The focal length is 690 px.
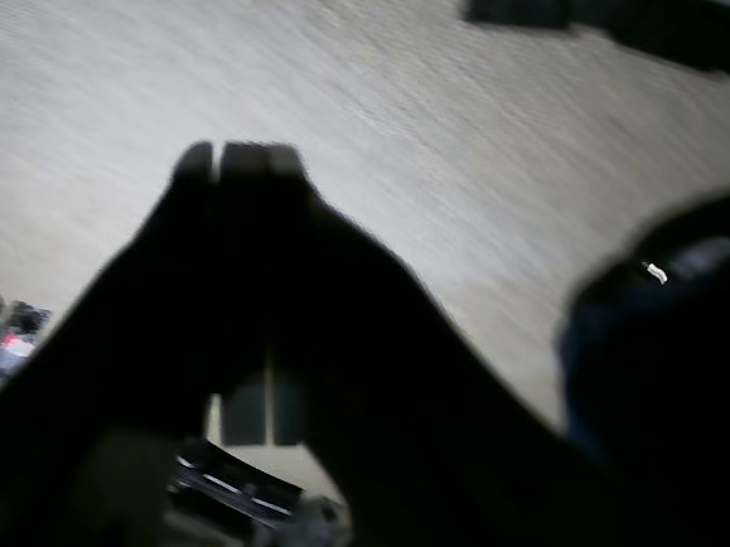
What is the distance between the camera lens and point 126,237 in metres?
0.970

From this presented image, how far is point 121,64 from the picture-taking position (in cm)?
71.5

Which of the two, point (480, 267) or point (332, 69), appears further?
point (480, 267)

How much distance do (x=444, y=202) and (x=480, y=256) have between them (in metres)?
0.099

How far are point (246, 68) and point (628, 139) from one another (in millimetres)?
373

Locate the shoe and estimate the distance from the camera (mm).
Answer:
(661, 270), 778 mm

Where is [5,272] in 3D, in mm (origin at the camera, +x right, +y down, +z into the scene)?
(-625, 1, 1126)

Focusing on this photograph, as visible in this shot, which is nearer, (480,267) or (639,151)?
(639,151)

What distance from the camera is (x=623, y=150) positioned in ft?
2.278

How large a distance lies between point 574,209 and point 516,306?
0.193 metres

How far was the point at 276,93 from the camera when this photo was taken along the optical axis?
70.8 centimetres

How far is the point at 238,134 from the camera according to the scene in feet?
2.512

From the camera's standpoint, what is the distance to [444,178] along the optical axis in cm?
76.4

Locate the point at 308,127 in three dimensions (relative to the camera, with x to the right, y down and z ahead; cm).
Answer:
(-6.3, -15.8, 73.9)

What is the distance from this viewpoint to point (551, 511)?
59mm

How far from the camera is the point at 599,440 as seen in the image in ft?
2.449

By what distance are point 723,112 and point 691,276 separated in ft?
0.605

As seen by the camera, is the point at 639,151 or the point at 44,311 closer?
the point at 639,151
